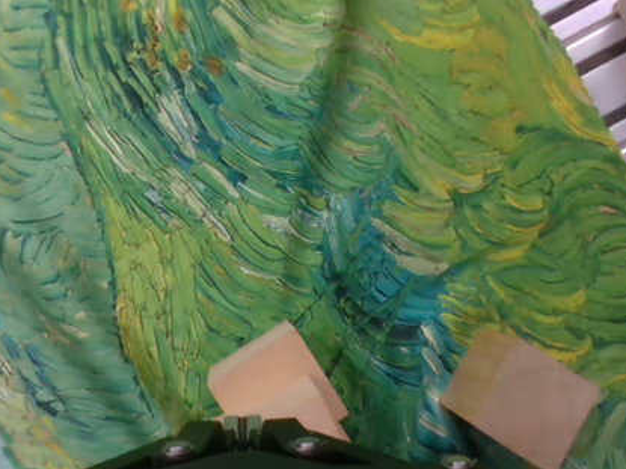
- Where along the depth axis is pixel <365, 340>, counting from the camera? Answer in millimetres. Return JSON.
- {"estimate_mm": 455}
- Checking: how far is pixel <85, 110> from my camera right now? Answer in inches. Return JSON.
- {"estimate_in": 17.1}
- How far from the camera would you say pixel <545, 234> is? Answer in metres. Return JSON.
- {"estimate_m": 0.473}
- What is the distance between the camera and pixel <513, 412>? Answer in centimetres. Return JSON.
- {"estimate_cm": 40.4}
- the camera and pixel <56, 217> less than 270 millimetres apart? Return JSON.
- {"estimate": false}
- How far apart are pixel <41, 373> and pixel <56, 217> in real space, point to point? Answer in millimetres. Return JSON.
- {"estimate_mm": 100}
